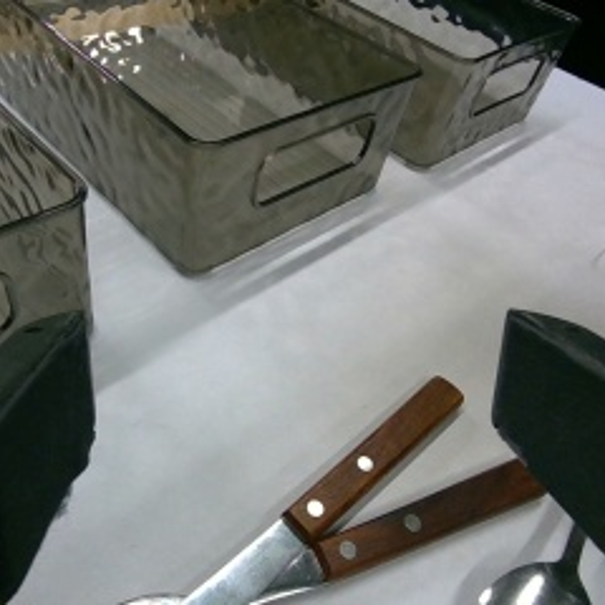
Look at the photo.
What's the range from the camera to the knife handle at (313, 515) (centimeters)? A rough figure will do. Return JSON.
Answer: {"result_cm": 19}
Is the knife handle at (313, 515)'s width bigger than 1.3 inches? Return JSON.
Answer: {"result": false}
